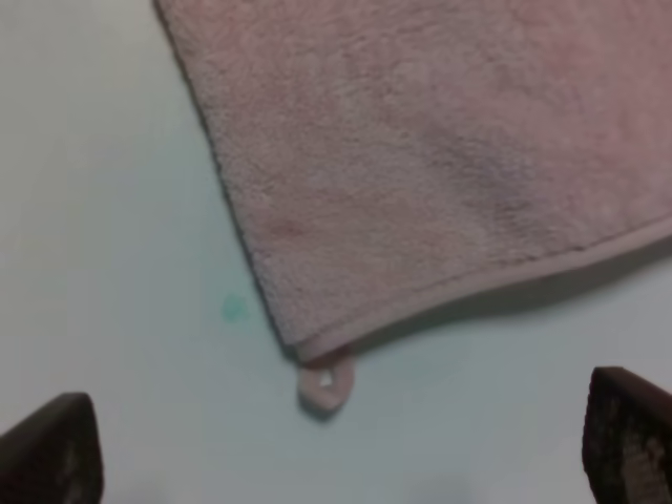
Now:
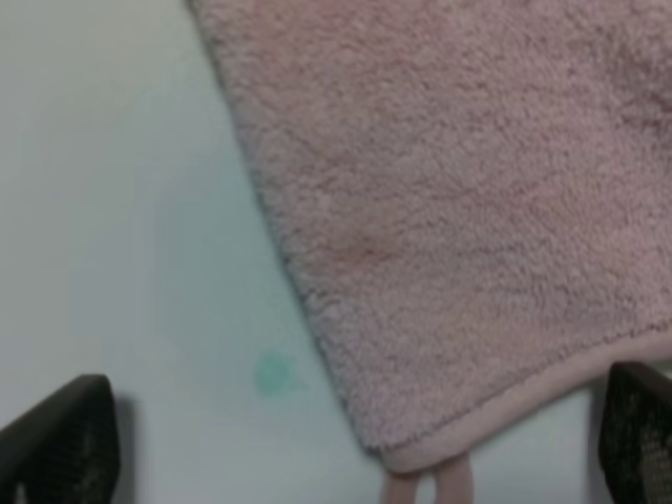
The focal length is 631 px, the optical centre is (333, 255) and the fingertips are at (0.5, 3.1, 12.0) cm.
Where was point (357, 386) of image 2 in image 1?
[279, 306]
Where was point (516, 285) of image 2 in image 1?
[374, 251]
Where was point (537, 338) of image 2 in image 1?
[386, 283]
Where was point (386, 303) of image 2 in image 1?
[298, 258]
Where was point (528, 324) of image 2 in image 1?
[381, 275]
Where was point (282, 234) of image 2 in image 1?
[241, 217]
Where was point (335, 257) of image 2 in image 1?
[271, 231]
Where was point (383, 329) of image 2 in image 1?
[295, 273]
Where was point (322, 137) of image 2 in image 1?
[266, 162]
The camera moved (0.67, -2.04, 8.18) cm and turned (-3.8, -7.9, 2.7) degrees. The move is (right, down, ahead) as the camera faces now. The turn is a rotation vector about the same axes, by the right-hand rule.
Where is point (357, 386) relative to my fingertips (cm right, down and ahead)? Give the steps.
Match in image 1: (279, 306)
Lens distortion: small
Without the rotation = (279, 306) rotated by (3.8, 7.9, -2.7) degrees = (368, 264)
Shift in y = 264 - 386 = -122 px
Pixels from centre = 264 - 255 = 9 px
Depth = (focal length * move down - pixels from centre * move ahead) / shift = (631 * (-2.04) - 9 * 8.18) / (-122) = (-1287.24 - 73.62) / (-122) = -1360.86 / (-122) = 11.2 cm
Right of the camera = (x - centre x) * depth / focal length = (357 - 333) * 11.2 / 631 = 0.4 cm
Down from the camera = (y - centre y) * depth / focal length = (386 - 255) * 11.2 / 631 = 2.3 cm
From the fingertips = (right, down, depth) - fingertips = (0.4, 2.3, 11.2) - (0.5, 3.1, 12.0) = (-0.1, -0.8, -0.8) cm
Between the fingers? maybe
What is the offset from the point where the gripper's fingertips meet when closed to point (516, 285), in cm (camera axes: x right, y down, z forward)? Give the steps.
Match in image 1: (374, 251)
Lens distortion: small
Without the rotation = (374, 251) rotated by (3.8, 7.9, -2.7) degrees = (462, 204)
Shift in y = 204 - 285 = -81 px
Pixels from centre = 204 - 255 = -51 px
Depth = (focal length * move down - pixels from centre * move ahead) / shift = (631 * (-2.04) - (-51) * 8.18) / (-81) = (-1287.24 - (-417.18)) / (-81) = -870.06 / (-81) = 10.7 cm
Right of the camera = (x - centre x) * depth / focal length = (516 - 333) * 10.7 / 631 = 3.1 cm
Down from the camera = (y - centre y) * depth / focal length = (285 - 255) * 10.7 / 631 = 0.5 cm
From the fingertips = (right, down, depth) - fingertips = (3.1, 0.5, 10.7) - (0.5, 3.1, 12.0) = (2.6, -2.6, -1.3) cm
Between the fingers? no
